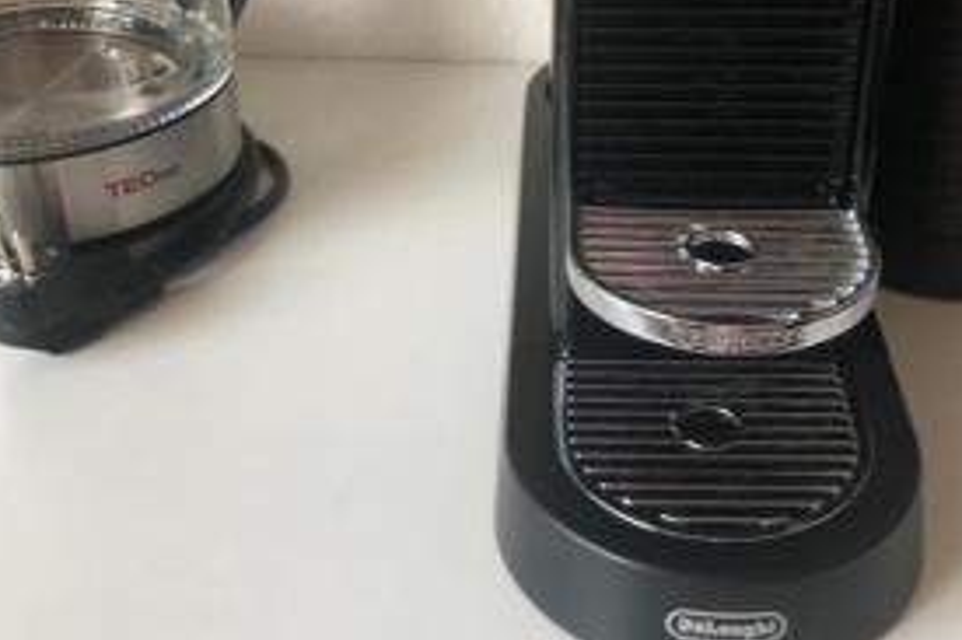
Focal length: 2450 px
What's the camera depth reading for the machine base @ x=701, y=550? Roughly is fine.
Approximately 28 inches.
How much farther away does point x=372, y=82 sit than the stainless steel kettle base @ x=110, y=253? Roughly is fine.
Approximately 7 inches.
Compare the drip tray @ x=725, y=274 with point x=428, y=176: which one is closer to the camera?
The drip tray @ x=725, y=274.
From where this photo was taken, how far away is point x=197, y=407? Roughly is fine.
Approximately 32 inches.
